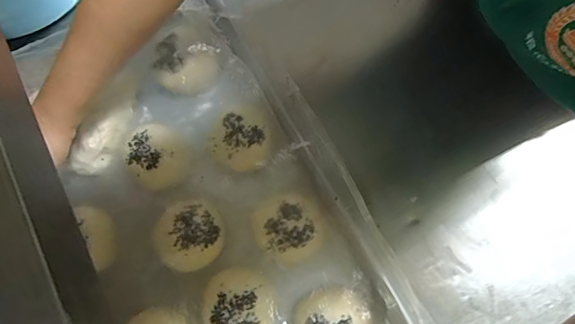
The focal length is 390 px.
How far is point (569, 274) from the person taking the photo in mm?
449

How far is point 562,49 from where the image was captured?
22.3 centimetres

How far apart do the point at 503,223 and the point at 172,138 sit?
395 millimetres

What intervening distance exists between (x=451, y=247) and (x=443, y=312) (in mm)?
73

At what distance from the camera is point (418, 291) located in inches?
17.55

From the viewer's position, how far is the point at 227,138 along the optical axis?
44.6cm

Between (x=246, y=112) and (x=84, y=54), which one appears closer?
(x=84, y=54)

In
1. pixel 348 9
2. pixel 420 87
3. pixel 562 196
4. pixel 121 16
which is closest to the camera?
pixel 121 16

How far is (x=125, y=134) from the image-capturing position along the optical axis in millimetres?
473

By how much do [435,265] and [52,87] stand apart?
1.440 feet

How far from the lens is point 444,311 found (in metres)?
0.440

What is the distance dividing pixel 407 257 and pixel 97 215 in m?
0.355

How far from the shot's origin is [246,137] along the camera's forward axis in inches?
17.41

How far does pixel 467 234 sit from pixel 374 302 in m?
0.147

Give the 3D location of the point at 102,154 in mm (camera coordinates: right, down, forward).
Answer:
(-218, -9, 460)

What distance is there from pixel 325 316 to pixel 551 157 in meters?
0.327

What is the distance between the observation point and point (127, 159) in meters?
0.441

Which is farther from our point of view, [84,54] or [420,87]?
[420,87]

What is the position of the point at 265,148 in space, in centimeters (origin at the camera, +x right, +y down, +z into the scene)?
(-2.5, -1.5, 44.2)

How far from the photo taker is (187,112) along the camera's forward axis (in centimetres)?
48.7

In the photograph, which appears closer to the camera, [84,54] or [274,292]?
[84,54]

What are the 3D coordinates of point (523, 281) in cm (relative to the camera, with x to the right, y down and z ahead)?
(26.9, 13.6, 44.5)

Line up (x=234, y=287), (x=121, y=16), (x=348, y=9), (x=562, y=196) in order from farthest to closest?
(x=348, y=9)
(x=562, y=196)
(x=234, y=287)
(x=121, y=16)
